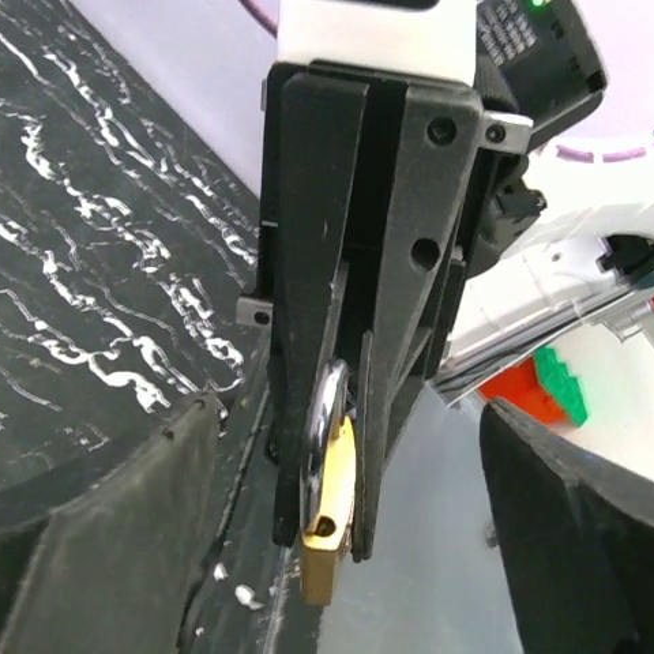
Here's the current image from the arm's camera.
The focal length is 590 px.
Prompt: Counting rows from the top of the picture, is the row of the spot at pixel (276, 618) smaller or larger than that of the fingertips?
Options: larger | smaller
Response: larger

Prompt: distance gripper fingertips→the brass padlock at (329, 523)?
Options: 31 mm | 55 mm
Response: 31 mm

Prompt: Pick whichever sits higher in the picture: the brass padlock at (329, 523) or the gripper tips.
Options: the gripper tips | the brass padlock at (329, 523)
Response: the gripper tips

